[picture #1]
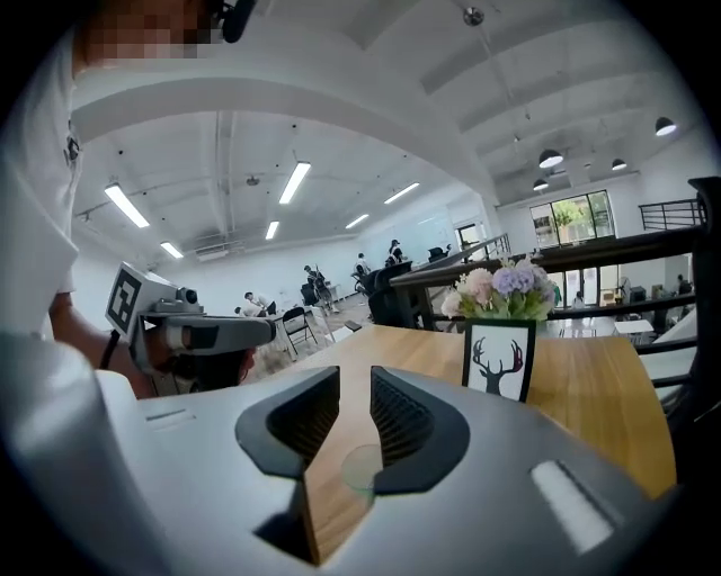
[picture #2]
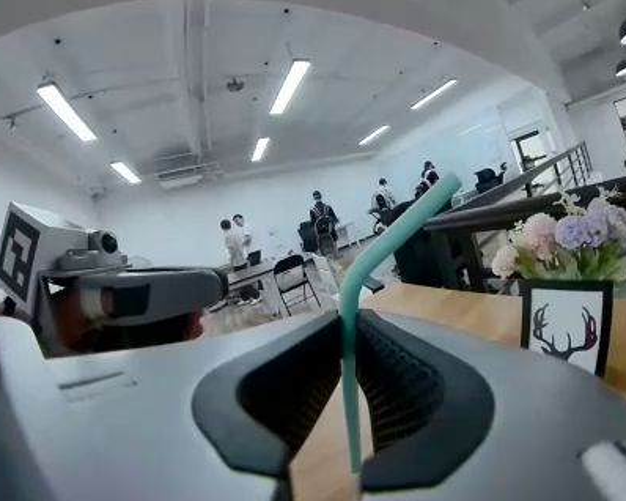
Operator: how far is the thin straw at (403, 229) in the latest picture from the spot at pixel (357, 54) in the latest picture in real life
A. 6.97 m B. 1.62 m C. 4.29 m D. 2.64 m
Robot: C
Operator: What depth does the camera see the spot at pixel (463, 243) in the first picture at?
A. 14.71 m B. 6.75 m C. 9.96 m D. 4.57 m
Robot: D
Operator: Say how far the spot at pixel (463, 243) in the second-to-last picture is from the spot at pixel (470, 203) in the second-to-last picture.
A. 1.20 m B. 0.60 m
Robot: A
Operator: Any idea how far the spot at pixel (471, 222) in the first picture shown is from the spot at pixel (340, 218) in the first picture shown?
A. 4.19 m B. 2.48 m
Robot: A
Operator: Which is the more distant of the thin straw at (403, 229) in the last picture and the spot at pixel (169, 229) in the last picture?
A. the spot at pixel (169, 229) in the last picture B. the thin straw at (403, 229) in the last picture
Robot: A
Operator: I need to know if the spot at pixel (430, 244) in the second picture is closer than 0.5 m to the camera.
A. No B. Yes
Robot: A
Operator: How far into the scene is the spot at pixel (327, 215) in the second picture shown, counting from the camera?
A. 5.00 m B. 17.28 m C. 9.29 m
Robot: A
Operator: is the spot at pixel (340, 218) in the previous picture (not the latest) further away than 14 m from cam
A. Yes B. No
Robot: B
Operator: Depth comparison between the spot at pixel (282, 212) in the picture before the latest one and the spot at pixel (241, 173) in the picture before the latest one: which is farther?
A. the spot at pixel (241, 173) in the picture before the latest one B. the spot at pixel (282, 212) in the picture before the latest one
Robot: B
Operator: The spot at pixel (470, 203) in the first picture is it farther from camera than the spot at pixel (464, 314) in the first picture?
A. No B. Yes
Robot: B
